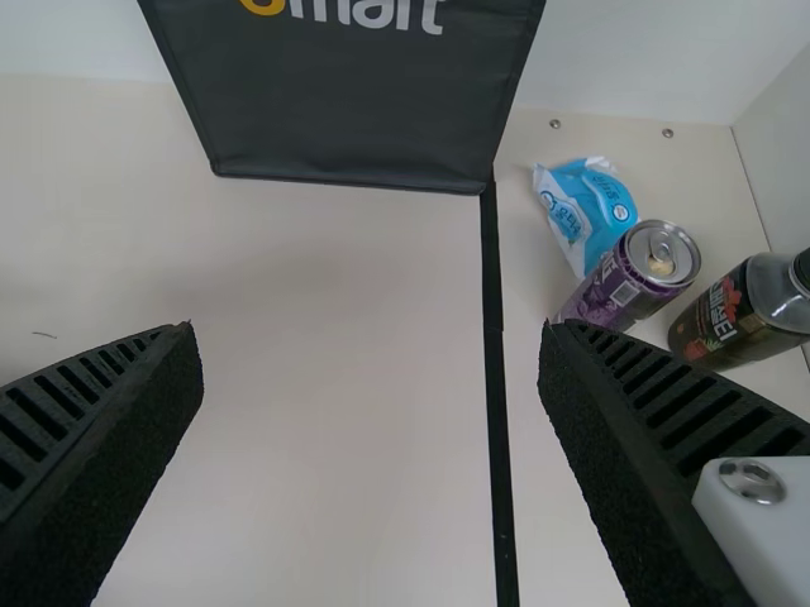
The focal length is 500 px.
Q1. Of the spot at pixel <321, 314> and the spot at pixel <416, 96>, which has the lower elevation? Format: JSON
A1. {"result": "spot at pixel <321, 314>"}

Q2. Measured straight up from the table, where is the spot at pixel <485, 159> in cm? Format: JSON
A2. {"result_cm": 5.0}

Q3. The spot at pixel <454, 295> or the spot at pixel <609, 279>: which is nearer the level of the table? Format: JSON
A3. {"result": "spot at pixel <454, 295>"}

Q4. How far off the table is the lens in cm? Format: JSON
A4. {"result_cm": 42.9}

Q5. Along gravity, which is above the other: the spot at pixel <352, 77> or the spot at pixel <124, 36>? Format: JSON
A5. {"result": "spot at pixel <352, 77>"}

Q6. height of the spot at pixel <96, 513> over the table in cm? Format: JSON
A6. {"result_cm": 34.8}

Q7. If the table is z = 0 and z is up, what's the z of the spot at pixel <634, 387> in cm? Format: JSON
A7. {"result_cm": 34.6}

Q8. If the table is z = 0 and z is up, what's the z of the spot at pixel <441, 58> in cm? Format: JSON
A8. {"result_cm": 15.9}

